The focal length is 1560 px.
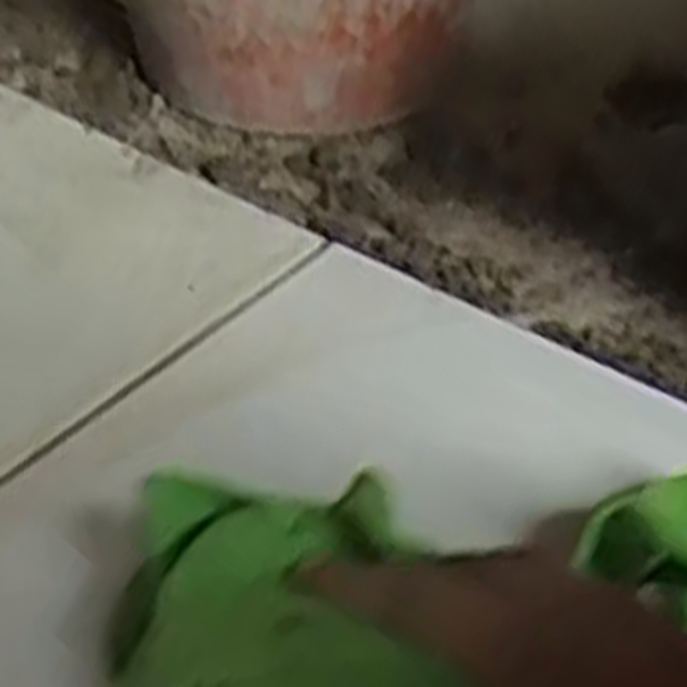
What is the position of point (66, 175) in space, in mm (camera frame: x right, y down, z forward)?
(-135, -82, 764)

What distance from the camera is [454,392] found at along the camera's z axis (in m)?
0.638

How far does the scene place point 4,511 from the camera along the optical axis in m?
0.574

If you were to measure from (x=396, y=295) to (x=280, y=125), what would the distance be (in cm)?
23.1

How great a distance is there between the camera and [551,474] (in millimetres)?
596

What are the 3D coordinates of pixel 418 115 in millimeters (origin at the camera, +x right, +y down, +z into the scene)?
(42, -128, 878)

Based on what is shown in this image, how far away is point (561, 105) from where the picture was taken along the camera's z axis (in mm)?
911

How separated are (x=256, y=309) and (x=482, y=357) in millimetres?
104

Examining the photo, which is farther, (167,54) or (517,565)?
(167,54)

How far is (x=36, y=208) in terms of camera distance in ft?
2.431

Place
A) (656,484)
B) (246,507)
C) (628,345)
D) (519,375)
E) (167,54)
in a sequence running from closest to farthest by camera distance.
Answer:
(246,507) → (656,484) → (519,375) → (628,345) → (167,54)

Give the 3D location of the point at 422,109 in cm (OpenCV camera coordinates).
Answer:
(4.5, -13.1, 88.0)

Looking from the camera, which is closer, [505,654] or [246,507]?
[505,654]

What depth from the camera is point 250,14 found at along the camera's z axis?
31.94 inches

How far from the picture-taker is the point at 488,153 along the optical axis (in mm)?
867

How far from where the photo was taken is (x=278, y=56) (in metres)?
0.837

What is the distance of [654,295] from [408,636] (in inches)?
13.43

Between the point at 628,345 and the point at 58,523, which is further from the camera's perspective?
the point at 628,345

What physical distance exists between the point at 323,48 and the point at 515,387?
277 mm

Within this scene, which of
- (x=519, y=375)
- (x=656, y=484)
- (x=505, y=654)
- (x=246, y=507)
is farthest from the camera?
(x=519, y=375)

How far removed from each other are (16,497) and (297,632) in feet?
0.543

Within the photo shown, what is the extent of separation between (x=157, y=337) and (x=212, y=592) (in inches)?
8.86

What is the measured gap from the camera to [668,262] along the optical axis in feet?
2.540
